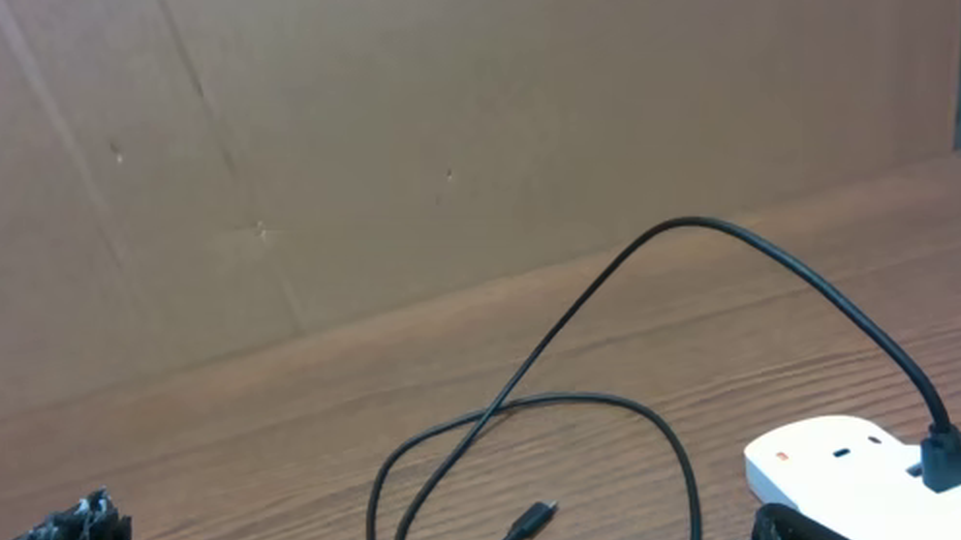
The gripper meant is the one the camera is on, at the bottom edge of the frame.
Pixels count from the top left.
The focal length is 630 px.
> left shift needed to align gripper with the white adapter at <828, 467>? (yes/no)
No
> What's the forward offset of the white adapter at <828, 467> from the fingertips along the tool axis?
0.157 meters
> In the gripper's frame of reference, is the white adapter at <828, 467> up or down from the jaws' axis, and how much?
Down 0.116 meters
